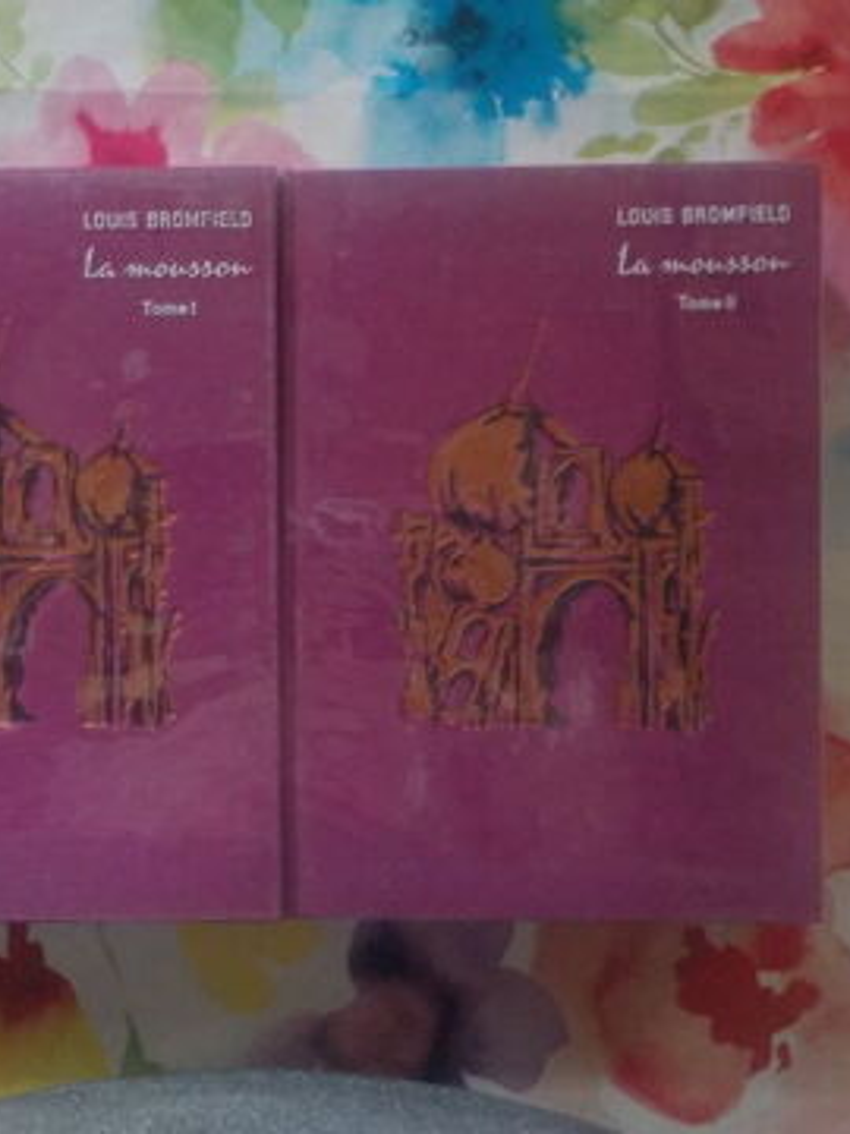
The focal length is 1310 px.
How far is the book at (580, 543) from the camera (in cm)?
36.8
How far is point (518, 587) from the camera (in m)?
0.355
